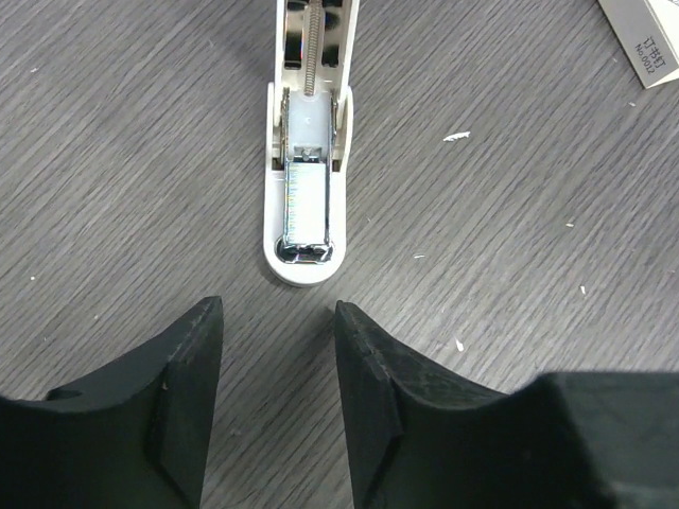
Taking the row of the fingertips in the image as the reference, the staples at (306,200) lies above it.
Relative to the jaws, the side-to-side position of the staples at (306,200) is 10 mm right.
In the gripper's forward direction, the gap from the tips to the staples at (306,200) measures 27 mm.
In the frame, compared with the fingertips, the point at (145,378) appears lower.
